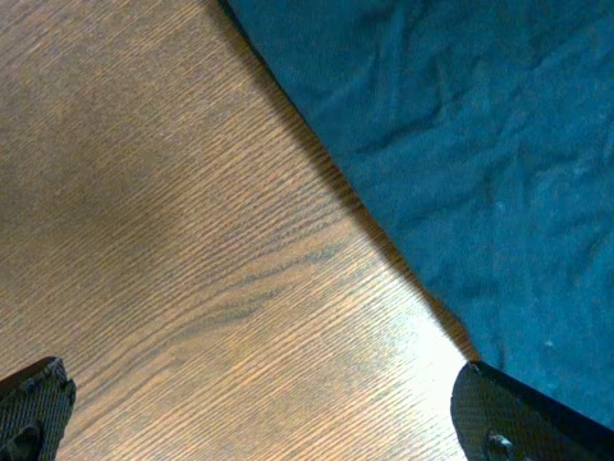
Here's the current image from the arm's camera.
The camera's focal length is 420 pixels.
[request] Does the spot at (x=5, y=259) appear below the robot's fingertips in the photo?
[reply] no
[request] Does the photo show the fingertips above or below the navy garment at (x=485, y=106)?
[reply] below
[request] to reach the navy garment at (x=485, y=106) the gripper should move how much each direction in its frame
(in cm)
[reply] right: 10.0, then up: 4.4, then forward: 12.0
